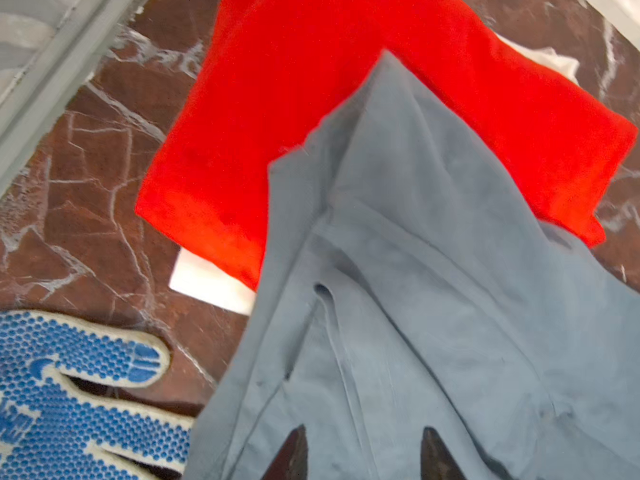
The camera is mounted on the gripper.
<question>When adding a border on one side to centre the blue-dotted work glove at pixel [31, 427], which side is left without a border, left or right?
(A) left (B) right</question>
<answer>B</answer>
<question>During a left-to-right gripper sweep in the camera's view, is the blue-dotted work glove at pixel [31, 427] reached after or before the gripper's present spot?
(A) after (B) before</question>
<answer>B</answer>
